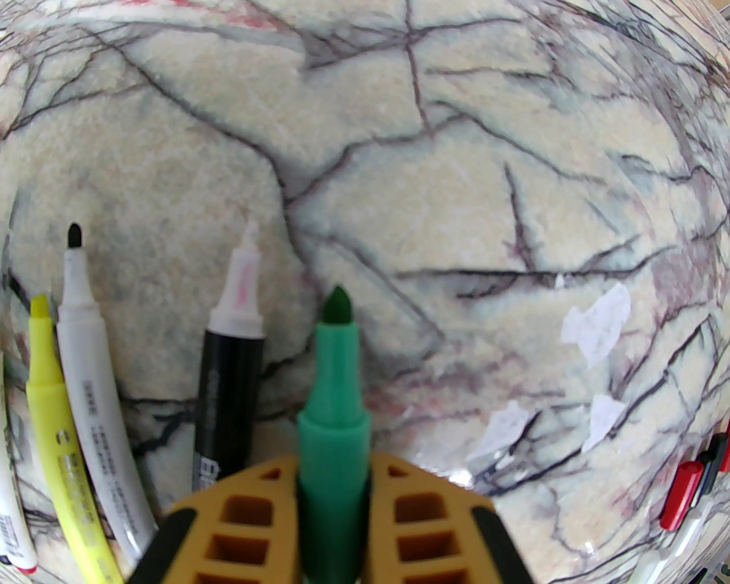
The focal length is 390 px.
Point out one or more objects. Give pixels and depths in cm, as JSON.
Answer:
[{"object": "marble table", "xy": [514, 143], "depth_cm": 10.1}, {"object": "black pen", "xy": [228, 388], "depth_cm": 8.1}, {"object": "green pen", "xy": [333, 365], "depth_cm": 6.8}, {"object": "yellow pen", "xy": [55, 422], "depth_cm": 8.0}, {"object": "white pen", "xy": [86, 370], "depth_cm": 7.9}]

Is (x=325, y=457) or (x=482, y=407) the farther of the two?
(x=482, y=407)

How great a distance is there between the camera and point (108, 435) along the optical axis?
0.263 ft

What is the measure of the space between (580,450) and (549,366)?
0.039 meters

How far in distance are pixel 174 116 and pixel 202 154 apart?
1.6 cm

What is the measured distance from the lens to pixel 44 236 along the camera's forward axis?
0.299 feet

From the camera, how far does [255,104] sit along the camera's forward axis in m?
0.096

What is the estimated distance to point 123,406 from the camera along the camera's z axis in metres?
0.092

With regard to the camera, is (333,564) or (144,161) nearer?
(333,564)

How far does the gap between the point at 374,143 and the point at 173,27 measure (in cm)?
7.9

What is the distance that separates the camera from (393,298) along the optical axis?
97mm

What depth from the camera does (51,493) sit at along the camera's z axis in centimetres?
7.7

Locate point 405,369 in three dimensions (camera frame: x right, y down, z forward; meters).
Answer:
(0.019, 0.023, 0.097)

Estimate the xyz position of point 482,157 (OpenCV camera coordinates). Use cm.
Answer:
(4.3, -3.5, 10.0)

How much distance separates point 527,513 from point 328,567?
78 millimetres

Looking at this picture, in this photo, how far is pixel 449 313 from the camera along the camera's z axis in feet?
0.322

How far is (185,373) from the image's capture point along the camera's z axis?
0.306 feet
